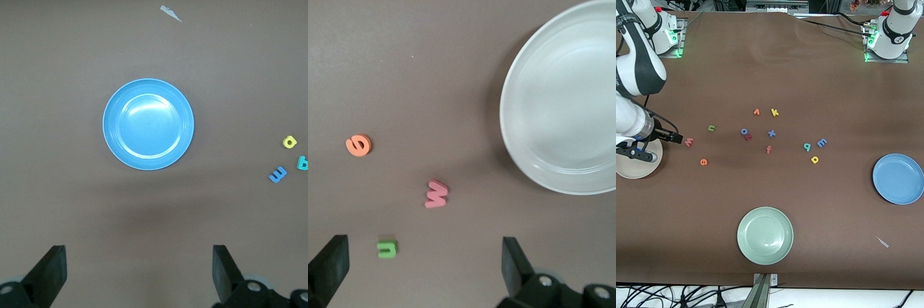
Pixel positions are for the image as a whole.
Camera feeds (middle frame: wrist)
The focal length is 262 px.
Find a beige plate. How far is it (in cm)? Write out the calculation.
Pixel: (585, 99)
Opposite edges: (579, 4), (579, 195)
Size in the image = 195 - 4 = 191 px
Physical size ~ 19.6 cm
Depth = focal length * physical size / size in the image = 262 * 19.6 / 191 = 26.9 cm
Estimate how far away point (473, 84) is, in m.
0.284
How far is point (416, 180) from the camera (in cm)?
31.9
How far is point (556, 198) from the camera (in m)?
0.324
